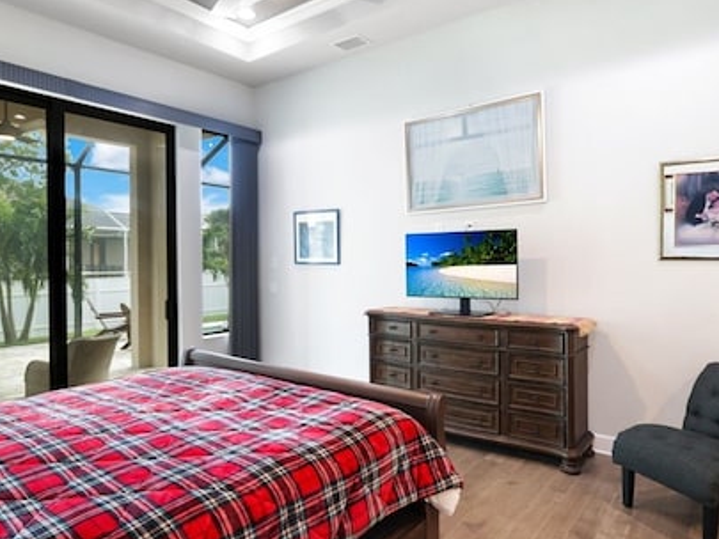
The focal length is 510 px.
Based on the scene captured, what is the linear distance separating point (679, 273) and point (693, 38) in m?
1.41

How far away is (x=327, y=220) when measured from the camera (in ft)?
15.7

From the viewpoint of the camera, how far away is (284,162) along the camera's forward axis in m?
5.14

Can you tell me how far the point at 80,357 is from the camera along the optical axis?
3873 mm

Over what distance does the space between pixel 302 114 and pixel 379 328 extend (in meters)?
2.36

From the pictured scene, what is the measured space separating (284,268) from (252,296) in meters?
0.46

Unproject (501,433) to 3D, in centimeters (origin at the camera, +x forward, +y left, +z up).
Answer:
(337, -92, -107)

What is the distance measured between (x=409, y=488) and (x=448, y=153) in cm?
281

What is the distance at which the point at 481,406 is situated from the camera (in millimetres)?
3441

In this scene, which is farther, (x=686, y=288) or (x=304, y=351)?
(x=304, y=351)

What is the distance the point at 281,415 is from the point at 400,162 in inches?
113

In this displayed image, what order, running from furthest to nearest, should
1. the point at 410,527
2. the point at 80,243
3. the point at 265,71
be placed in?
the point at 265,71
the point at 80,243
the point at 410,527

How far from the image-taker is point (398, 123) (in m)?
4.33

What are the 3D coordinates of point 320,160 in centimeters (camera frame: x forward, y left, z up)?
(487, 38, 104)

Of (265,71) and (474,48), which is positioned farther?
(265,71)

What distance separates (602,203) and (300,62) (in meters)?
2.91

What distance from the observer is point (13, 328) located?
3.59 m

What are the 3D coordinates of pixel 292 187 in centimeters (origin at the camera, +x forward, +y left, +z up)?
(508, 69, 83)

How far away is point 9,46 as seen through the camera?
11.3 ft

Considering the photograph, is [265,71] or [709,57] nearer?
[709,57]

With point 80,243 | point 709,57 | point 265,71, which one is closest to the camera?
point 709,57

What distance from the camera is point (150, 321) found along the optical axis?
4.52 metres

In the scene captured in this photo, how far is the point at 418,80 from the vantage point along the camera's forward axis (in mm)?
4223
